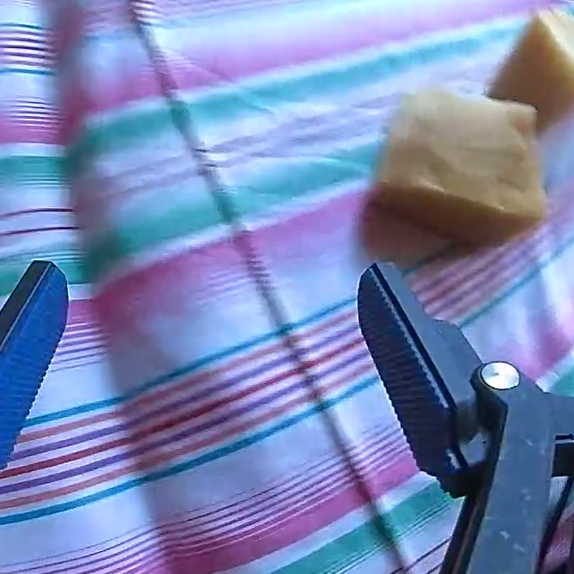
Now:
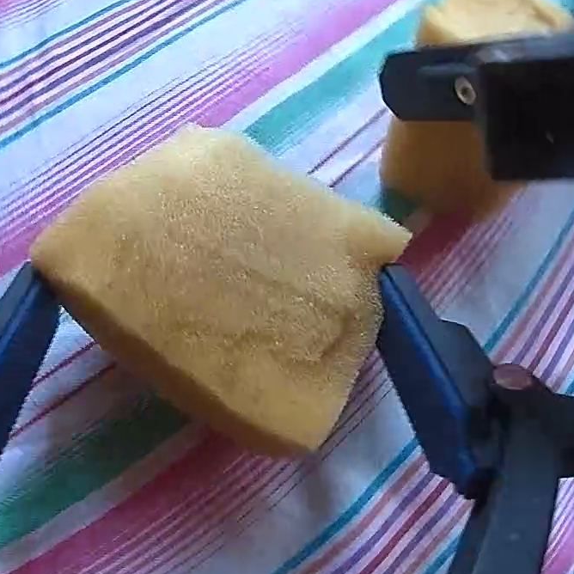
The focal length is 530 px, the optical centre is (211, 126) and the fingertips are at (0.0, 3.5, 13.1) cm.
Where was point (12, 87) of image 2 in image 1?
out of view
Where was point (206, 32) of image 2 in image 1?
out of view
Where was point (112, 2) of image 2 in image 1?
out of view
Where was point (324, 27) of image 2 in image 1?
[462, 16]
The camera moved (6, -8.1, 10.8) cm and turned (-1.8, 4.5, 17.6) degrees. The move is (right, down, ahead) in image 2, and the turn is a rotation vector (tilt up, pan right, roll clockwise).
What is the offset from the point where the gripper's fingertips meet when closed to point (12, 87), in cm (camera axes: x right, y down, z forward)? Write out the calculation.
In image 1: out of view, so can't triangulate
Depth by eye ≈ 17.6 cm
Right of the camera ≈ -7.0 cm
Down from the camera ≈ -1.4 cm
Offset = (right, down, depth) - fingertips = (-7.0, -1.4, 17.6) - (0.0, 3.5, 13.1) = (-7.0, -4.9, 4.5) cm
Would the fingertips close on that exact spot? no
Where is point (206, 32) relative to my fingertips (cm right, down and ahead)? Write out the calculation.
In image 1: out of view, so can't triangulate
Depth by eye ≈ 19.5 cm
Right of the camera = (x - centre x) * depth / focal length = (206 - 211) * 19.5 / 530 = -0.2 cm
Down from the camera = (y - centre y) * depth / focal length = (32 - 126) * 19.5 / 530 = -3.5 cm
Offset = (right, down, depth) - fingertips = (-0.2, -3.5, 19.5) - (0.0, 3.5, 13.1) = (-0.2, -7.0, 6.4) cm
Would the fingertips close on that exact spot? no
